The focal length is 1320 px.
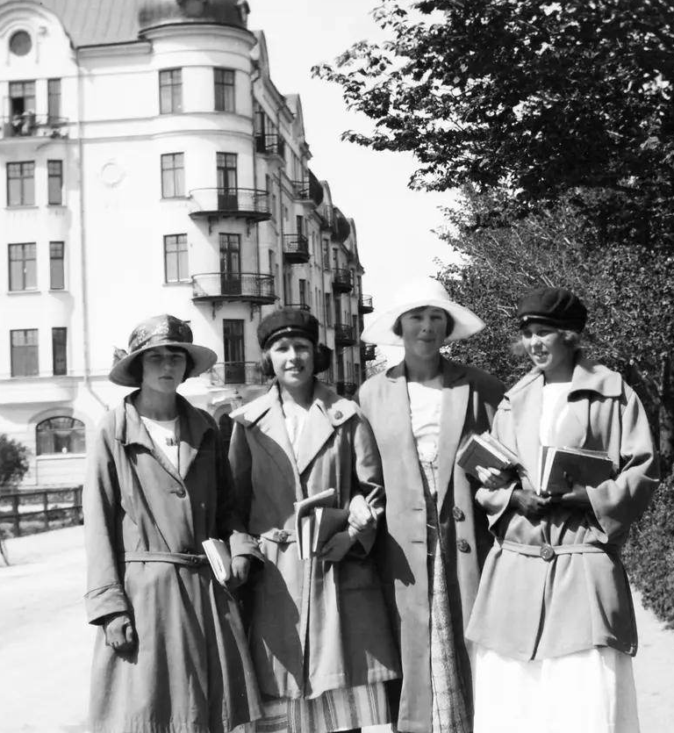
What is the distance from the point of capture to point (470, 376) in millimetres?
5533

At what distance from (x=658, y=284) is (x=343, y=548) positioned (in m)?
10.4

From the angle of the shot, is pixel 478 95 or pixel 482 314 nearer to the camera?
pixel 478 95

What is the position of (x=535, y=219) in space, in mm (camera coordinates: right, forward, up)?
(2807, 18659, 2069)

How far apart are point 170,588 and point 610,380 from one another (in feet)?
6.09

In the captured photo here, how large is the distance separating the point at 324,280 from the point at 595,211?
136ft

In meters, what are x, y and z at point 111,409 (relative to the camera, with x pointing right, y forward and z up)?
(-0.89, 5.22, -0.17)

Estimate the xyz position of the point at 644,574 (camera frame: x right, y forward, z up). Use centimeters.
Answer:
(259, 1110, -175)

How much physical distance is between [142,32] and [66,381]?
1182cm

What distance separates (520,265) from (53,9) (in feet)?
99.4

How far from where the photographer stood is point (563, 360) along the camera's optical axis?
17.2 feet

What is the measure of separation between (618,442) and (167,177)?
40.7 metres

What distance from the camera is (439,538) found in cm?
523

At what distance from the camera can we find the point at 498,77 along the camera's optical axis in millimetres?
9055

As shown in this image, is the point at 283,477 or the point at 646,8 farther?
the point at 646,8

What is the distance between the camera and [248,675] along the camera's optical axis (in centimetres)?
492

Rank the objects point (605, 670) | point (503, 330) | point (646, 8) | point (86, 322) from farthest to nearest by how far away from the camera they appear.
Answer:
point (86, 322)
point (503, 330)
point (646, 8)
point (605, 670)

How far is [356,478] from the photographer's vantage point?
5341 millimetres

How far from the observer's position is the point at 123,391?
136ft

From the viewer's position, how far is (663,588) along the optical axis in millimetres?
9995

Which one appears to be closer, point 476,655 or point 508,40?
point 476,655

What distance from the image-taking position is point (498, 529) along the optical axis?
5.17 meters

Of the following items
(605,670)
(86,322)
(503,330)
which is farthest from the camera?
(86,322)
